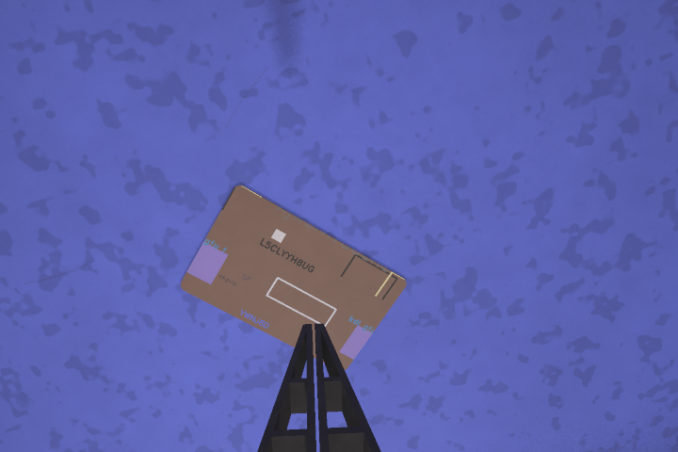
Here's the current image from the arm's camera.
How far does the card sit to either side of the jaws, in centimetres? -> About 1.0 cm to the left.
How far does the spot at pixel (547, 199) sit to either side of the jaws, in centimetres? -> About 10.0 cm to the right.
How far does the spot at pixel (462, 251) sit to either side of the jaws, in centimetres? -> About 6.6 cm to the right.
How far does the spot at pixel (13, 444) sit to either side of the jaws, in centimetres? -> About 14.5 cm to the left.
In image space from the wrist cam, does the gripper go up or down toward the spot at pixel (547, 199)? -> The answer is up.
